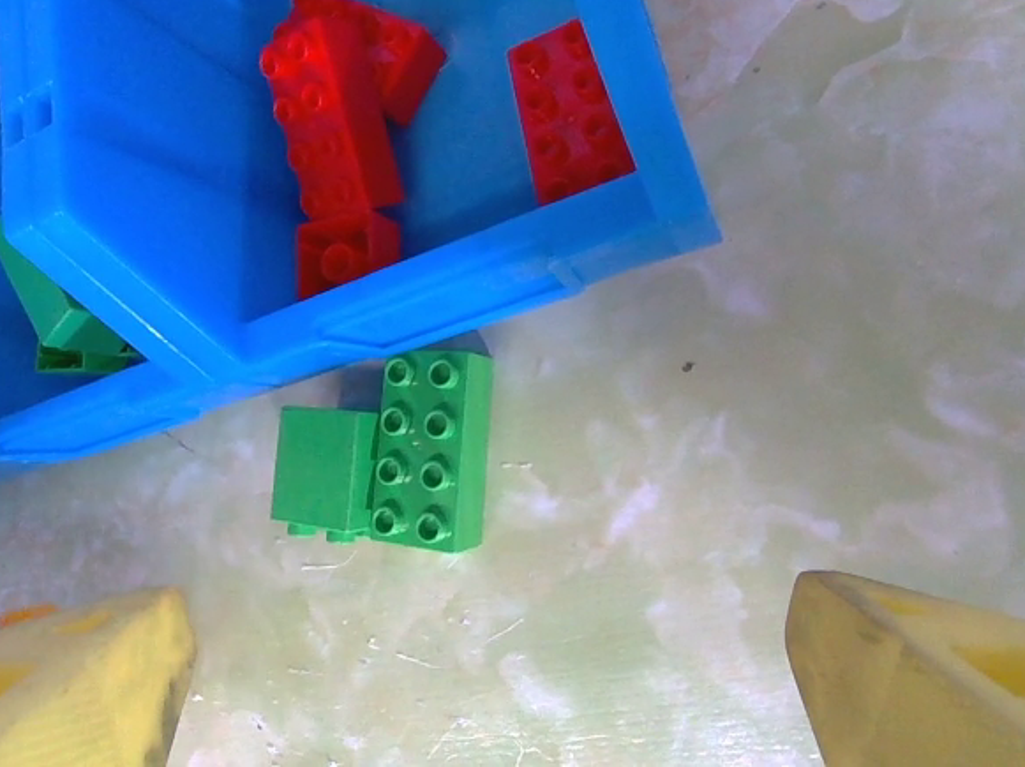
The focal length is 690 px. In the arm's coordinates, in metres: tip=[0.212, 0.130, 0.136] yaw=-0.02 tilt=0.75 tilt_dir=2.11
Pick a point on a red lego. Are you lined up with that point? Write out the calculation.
Red lego: pixel (343, 247)
Spot straight below the gripper: (676, 530)
Gap right in the image ≈ -0.098 m
Gap up in the image ≈ 0.095 m
Image right, in the arm's axes = (cos(yaw), sin(yaw)) = (cos(-0.02), sin(-0.02)) = (1.000, -0.020)
Image up, in the arm's axes = (-sin(yaw), cos(yaw)) = (0.020, 1.000)
Move = gap right * image right + gap up * image up = -0.098 * (1.000, -0.020) + 0.095 * (0.020, 1.000) = (-0.096, 0.097) m
Target = tip + move = (0.212, 0.130) + (-0.096, 0.097) = (0.116, 0.227) m
Length of the move = sqrt((-0.096)^2 + 0.097^2) = 0.136 m
Lined up (within 0.02 m)? 0.136 >= 0.02, so no
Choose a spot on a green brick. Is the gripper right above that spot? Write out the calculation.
Green brick: pixel (429, 471)
Spot straight below the gripper: (676, 530)
Gap right in the image ≈ -0.071 m
Gap up in the image ≈ 0.020 m
Image right, in the arm's axes = (cos(yaw), sin(yaw)) = (cos(-0.02), sin(-0.02)) = (1.000, -0.020)
Image up, in the arm's axes = (-sin(yaw), cos(yaw)) = (0.020, 1.000)
Move = gap right * image right + gap up * image up = -0.071 * (1.000, -0.020) + 0.020 * (0.020, 1.000) = (-0.071, 0.021) m
Target = tip + move = (0.212, 0.130) + (-0.071, 0.021) = (0.141, 0.151) m
Length of the move = sqrt((-0.071)^2 + 0.021^2) = 0.074 m
Lined up (within 0.02 m)? 0.074 >= 0.02, so no
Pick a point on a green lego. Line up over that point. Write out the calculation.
Green lego: pixel (66, 325)
Spot straight below the gripper: (676, 530)
Gap right in the image ≈ -0.199 m
Gap up in the image ≈ 0.075 m
Image right, in the arm's axes = (cos(yaw), sin(yaw)) = (cos(-0.02), sin(-0.02)) = (1.000, -0.020)
Image up, in the arm's axes = (-sin(yaw), cos(yaw)) = (0.020, 1.000)
Move = gap right * image right + gap up * image up = -0.199 * (1.000, -0.020) + 0.075 * (0.020, 1.000) = (-0.198, 0.079) m
Target = tip + move = (0.212, 0.130) + (-0.198, 0.079) = (0.014, 0.209) m
Length of the move = sqrt((-0.198)^2 + 0.079^2) = 0.213 m
Lined up to begin with (within 0.02 m)? 0.213 >= 0.02, so no
